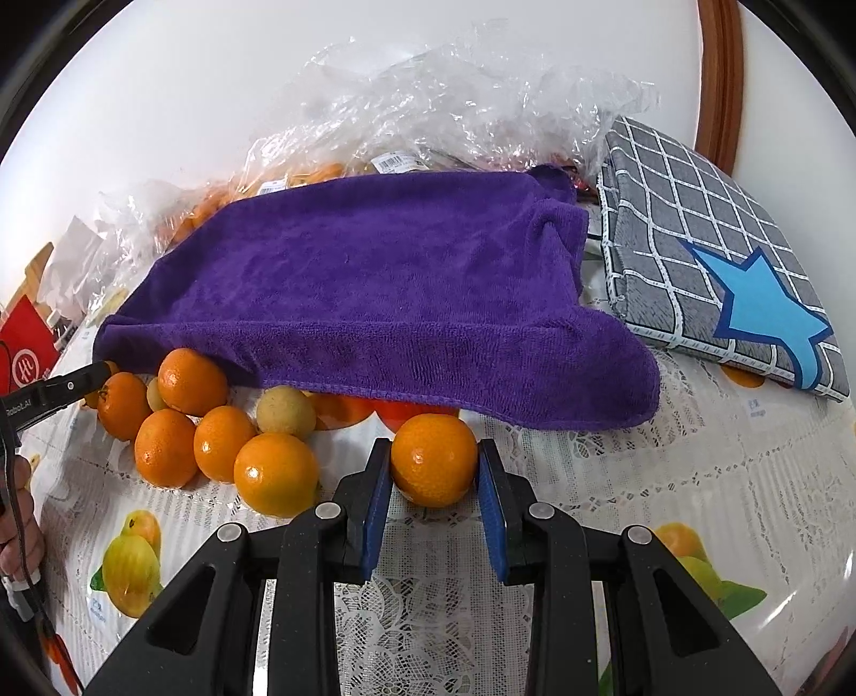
[request] What would you say the width of the round orange is? Tell me briefly.
[reply] Something like 0.029 metres.
[request] What is the depth value of the round orange? Tell me briefly.
[reply] 0.103 metres from the camera.
